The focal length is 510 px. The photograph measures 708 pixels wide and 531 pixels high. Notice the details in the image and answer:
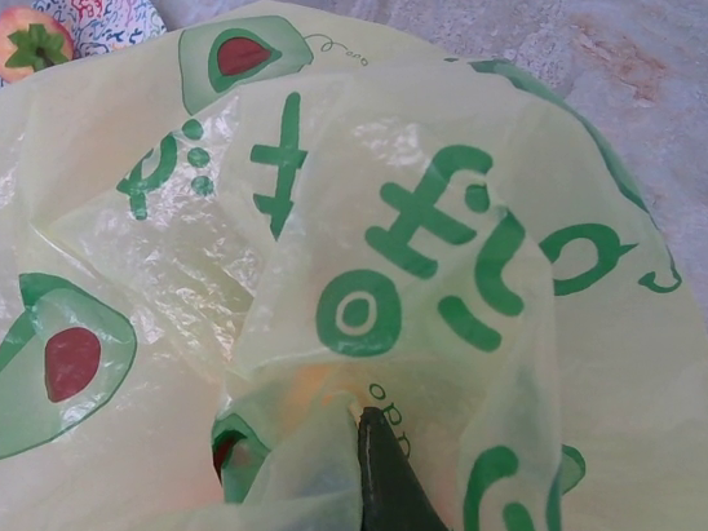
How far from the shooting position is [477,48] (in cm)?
25.5

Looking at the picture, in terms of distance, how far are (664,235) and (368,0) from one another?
0.200 meters

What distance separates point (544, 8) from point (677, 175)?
0.103 meters

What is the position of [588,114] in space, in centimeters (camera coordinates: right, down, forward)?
(10.7, -6.9, 22.8)

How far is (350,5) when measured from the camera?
0.951 feet

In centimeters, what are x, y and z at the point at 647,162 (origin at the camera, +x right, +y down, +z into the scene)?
(12.6, -4.4, 21.6)

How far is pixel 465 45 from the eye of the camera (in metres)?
0.257

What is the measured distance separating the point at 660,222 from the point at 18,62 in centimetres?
40.2

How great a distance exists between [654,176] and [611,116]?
0.107 feet

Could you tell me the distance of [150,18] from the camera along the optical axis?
34.4 centimetres

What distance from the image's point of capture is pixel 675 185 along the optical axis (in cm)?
21.0

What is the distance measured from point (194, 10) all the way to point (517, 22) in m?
0.222

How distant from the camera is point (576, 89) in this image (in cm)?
23.2

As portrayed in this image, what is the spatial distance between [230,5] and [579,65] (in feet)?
0.740

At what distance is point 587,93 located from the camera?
23.0 centimetres

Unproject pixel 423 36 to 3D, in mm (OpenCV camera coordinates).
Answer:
(37, -123, 269)

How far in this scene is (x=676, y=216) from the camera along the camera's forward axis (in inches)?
8.21

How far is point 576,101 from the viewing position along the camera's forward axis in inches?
9.09
